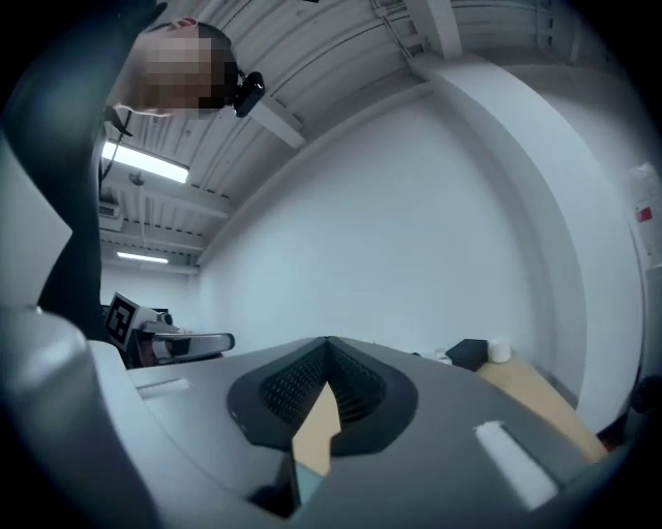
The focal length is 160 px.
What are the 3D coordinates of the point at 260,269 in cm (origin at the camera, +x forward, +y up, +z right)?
(160.6, -10.0, -76.9)

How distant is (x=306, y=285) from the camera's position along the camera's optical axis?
47.84 inches

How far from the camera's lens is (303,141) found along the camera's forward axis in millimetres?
1281

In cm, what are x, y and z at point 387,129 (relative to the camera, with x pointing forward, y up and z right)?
(94.4, 100.2, 43.5)

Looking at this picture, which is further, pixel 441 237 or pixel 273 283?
pixel 273 283

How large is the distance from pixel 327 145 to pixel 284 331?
69.62 inches

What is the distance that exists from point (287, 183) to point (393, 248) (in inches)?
49.99

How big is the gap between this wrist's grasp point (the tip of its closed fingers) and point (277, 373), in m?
0.050

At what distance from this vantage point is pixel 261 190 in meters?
1.654

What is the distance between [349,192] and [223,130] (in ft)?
4.984

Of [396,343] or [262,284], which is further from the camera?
[262,284]

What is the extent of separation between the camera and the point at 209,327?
2556mm

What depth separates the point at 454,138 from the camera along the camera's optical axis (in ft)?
2.255

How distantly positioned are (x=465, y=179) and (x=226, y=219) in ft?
9.525

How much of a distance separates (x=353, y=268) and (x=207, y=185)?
2.334m

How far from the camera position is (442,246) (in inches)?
28.72

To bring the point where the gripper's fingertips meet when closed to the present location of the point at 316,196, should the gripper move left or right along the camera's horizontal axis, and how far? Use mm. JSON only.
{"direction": "left", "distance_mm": 116}

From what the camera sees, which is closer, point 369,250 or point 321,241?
point 369,250

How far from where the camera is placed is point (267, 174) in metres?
1.580

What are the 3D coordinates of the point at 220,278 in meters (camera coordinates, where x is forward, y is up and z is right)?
(2.258, -0.308, -1.823)

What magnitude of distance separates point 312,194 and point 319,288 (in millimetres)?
794

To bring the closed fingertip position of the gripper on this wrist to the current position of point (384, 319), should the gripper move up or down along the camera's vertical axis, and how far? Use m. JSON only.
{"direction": "down", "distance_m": 0.301}

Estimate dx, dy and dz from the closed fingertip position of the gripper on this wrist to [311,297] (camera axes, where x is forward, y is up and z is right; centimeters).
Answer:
(107.1, -23.5, -13.8)

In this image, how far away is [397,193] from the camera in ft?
2.912

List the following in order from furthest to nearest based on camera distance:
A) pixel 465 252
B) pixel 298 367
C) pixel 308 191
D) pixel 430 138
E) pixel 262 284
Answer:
pixel 262 284 → pixel 308 191 → pixel 430 138 → pixel 465 252 → pixel 298 367

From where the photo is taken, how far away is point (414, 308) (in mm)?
775

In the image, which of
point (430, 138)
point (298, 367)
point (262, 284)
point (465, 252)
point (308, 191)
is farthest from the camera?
point (262, 284)
